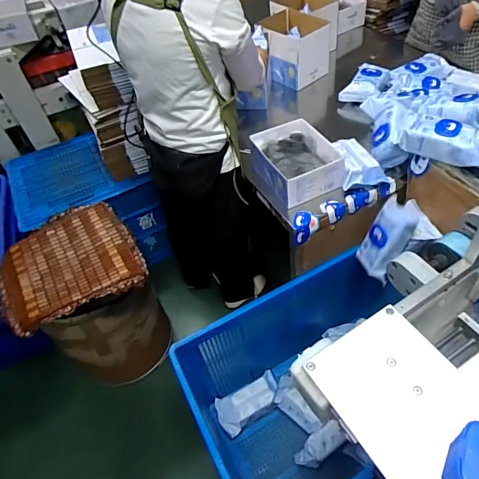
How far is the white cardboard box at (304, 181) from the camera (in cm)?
121.8
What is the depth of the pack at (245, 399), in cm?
143.0
